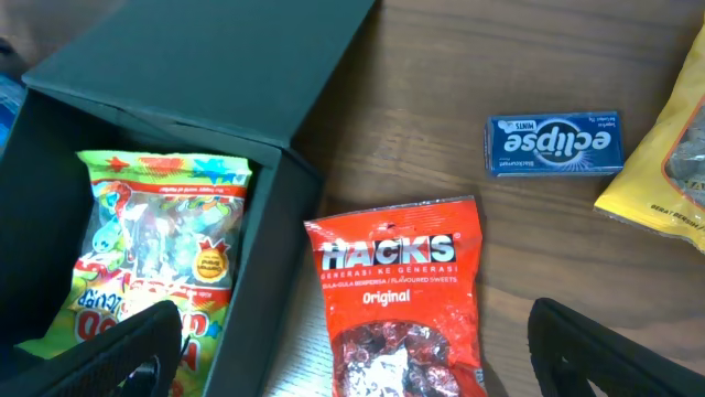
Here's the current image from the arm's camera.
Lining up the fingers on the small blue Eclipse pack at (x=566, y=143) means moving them 134 mm right and 10 mm up.
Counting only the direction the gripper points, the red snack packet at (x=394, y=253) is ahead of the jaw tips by 124 mm.
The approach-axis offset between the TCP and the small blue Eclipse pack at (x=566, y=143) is 143 mm.
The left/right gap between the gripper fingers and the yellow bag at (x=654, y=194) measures 178 mm right.
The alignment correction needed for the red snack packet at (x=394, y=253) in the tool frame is 29 mm right and 58 mm down.
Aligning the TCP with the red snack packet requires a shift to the right.
